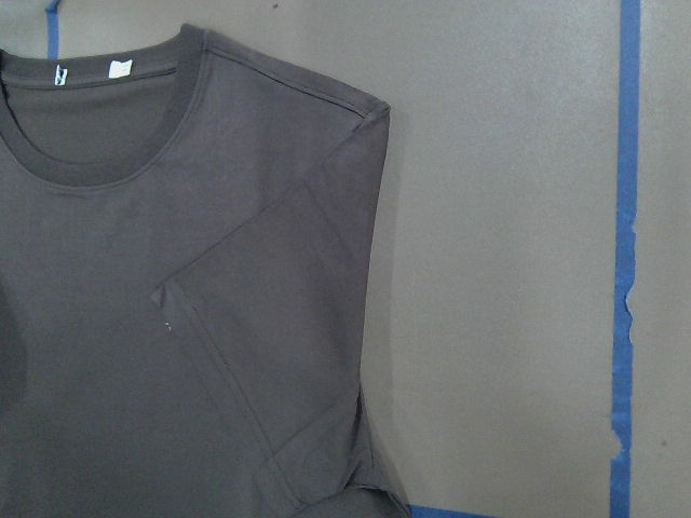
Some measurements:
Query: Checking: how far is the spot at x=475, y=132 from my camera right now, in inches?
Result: 11.9 inches
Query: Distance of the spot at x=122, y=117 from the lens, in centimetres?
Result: 36.8 centimetres
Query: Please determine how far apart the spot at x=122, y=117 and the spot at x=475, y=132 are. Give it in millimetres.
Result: 254 millimetres
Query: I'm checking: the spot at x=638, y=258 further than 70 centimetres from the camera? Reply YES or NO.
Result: NO
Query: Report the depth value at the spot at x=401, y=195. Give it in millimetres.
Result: 313 millimetres
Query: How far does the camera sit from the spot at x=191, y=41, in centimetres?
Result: 35.1 centimetres
